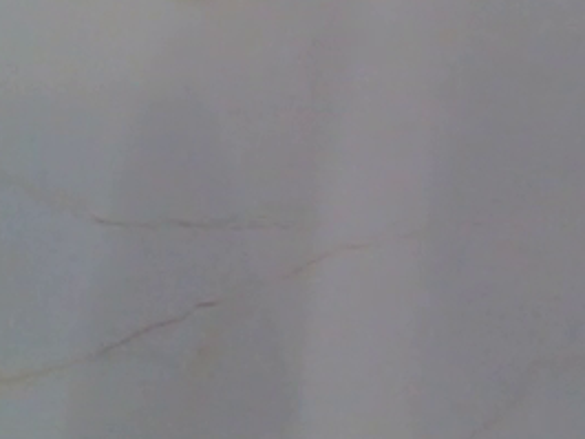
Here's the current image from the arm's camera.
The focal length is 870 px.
I need the actual distance from the point at (45, 153) to the point at (455, 197), not the on-screen one. Answer: Approximately 13.2 centimetres.
How far does the point at (444, 270) sit from the point at (201, 113)? Answer: Approximately 9.7 centimetres.
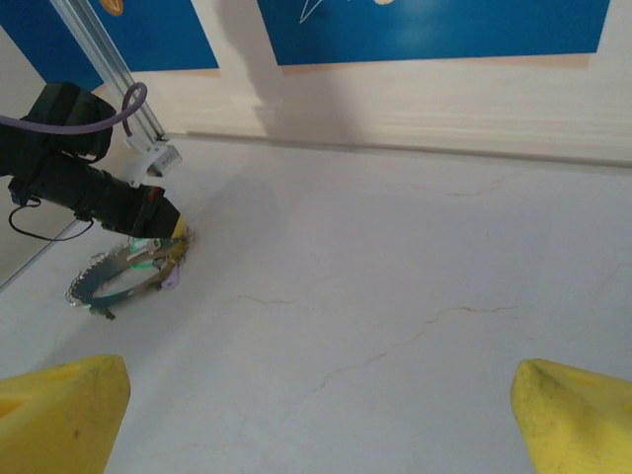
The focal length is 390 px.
I need the actual distance from the point at (165, 453) to the point at (476, 42), not the on-screen one. Answer: Approximately 55.2 centimetres.
How far does the point at (360, 438) sit from the point at (572, 448)? Answer: Approximately 28.7 centimetres.
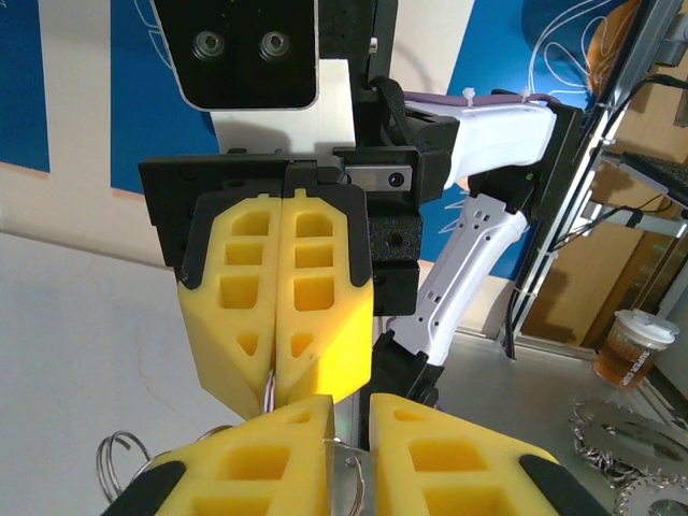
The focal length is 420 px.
I need the actual distance from the point at (41, 117) to the point at (367, 325), not the on-screen one. Answer: Approximately 85.3 centimetres.
How far does the point at (182, 213) sit from the point at (197, 446)? Answer: Approximately 9.7 centimetres.
